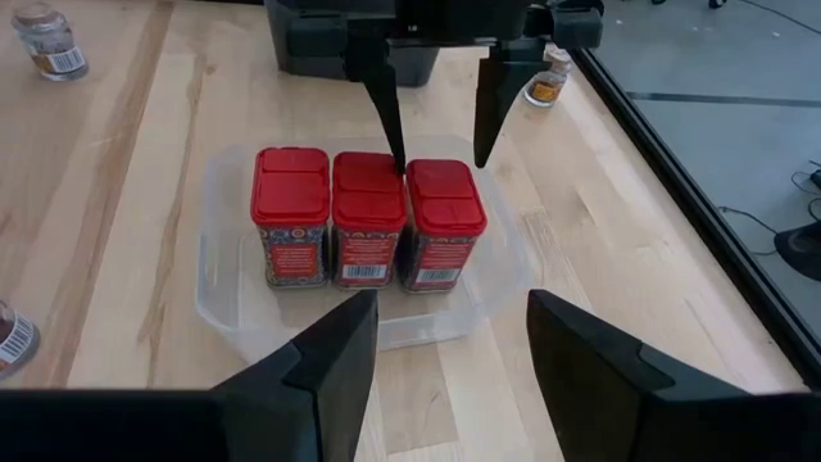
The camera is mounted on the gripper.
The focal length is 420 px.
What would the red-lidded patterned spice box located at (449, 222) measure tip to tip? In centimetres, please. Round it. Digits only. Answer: 10
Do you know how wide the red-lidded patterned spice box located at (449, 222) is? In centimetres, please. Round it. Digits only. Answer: 5
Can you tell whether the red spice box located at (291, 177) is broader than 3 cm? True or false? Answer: true
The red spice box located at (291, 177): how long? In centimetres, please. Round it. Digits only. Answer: 10
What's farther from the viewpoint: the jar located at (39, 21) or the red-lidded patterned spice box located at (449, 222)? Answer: jar
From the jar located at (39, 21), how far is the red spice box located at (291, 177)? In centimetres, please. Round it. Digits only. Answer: 31
